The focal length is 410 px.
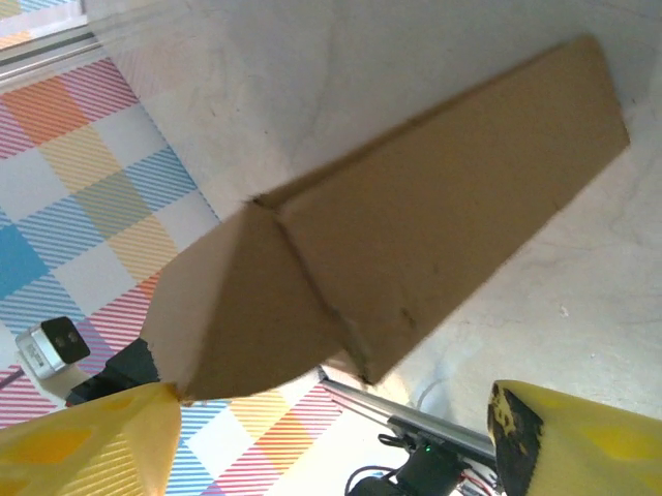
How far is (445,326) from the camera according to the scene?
362 millimetres

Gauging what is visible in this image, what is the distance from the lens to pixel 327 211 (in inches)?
3.93

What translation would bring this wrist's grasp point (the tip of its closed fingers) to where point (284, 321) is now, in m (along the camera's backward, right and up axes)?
(-0.004, -0.011, 0.018)

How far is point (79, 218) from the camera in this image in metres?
0.641

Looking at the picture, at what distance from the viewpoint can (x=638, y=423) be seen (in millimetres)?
69

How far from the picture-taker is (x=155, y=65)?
515 mm

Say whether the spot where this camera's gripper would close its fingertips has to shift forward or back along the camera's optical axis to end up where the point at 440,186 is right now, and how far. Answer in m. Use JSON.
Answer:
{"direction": "forward", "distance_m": 0.024}

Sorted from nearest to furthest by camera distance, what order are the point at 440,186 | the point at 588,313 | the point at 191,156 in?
the point at 440,186 < the point at 588,313 < the point at 191,156

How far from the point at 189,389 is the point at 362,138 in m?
0.248

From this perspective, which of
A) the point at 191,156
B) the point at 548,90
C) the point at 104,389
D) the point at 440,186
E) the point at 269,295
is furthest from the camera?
the point at 191,156

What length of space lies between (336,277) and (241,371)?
31 mm

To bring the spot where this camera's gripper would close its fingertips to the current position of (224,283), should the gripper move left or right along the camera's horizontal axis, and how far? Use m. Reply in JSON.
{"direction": "left", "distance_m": 0.025}

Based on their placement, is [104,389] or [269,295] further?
[104,389]

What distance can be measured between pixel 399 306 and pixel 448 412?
0.402 metres

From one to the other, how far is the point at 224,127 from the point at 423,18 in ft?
0.994

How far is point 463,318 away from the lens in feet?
1.097

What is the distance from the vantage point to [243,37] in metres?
0.340

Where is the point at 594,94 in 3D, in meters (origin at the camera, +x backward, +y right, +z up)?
(-0.159, 0.106, 0.061)

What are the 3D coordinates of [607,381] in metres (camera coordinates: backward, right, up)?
(-0.258, 0.181, -0.085)

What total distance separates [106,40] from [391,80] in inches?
21.57

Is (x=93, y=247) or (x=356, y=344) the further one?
(x=93, y=247)

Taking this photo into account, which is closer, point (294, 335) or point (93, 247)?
point (294, 335)

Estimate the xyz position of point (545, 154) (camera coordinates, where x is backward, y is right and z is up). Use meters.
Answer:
(-0.141, 0.077, 0.033)

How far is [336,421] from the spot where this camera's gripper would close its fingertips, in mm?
783

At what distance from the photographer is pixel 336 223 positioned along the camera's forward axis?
10.1 cm

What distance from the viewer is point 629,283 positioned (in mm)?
211

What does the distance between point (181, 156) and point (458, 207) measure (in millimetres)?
601
